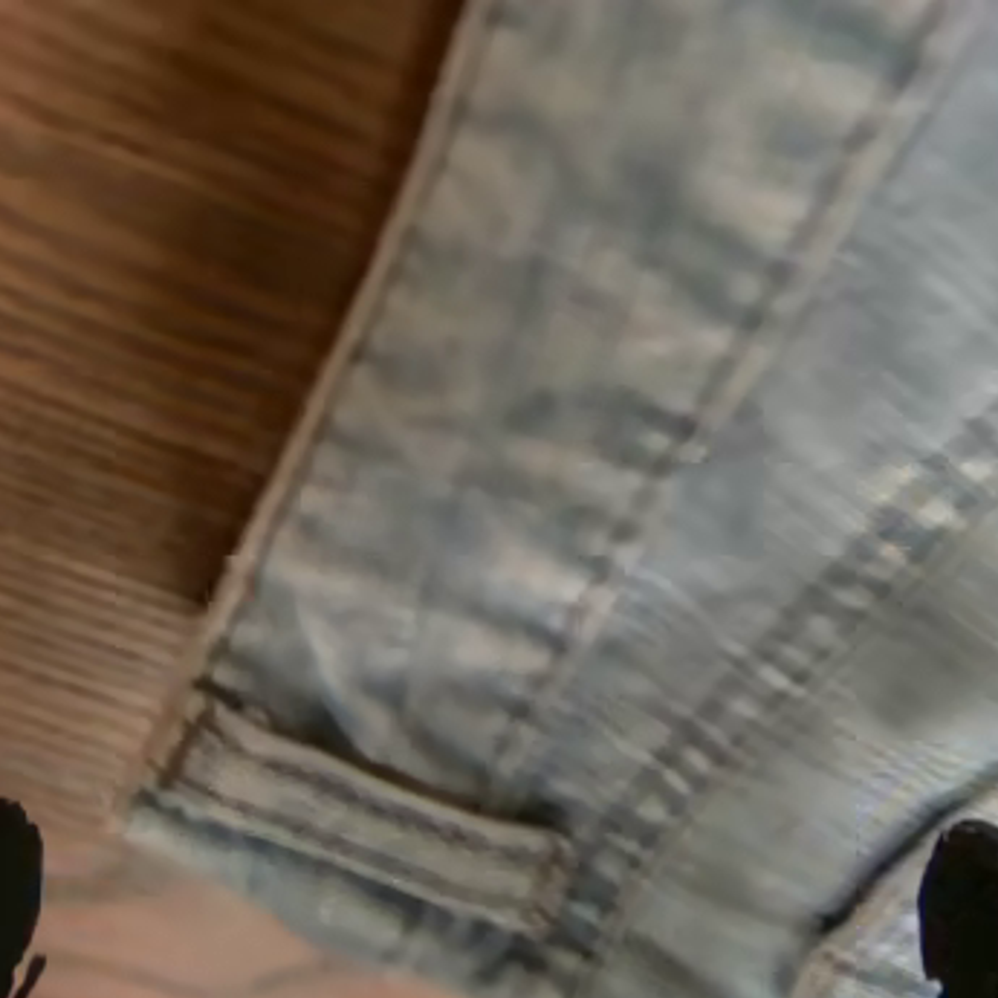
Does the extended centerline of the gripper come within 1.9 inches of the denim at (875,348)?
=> No.
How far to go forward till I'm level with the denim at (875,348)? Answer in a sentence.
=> Projected onto the approach axis, the distance from the fingertips to the denim at (875,348) comes to 3 centimetres.
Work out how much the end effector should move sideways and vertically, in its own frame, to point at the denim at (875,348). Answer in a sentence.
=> The sideways and vertical offset from the gripper's axis to the denim at (875,348) is 4 centimetres right and 4 centimetres up.
